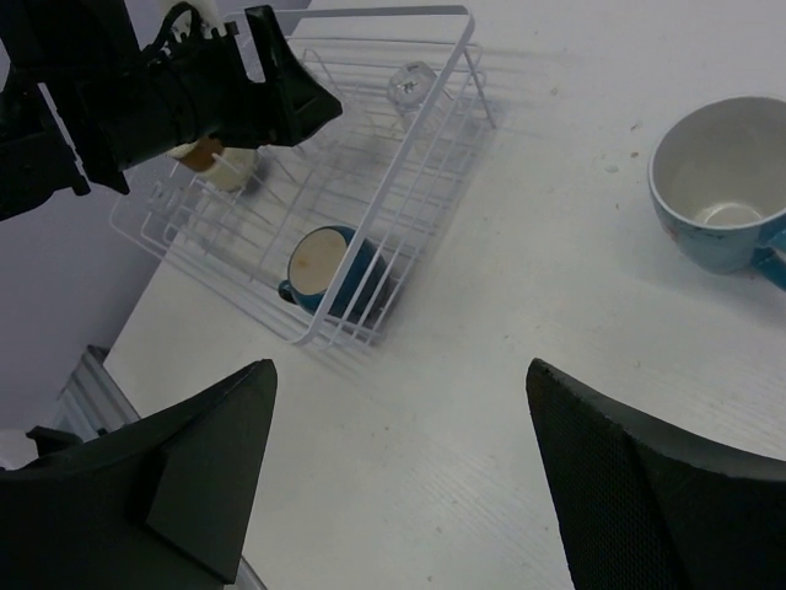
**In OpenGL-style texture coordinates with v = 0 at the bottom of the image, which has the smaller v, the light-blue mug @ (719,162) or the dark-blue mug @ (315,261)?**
The dark-blue mug

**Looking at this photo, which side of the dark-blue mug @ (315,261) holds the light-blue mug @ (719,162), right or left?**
Right

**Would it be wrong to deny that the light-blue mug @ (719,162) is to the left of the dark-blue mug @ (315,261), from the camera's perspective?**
No

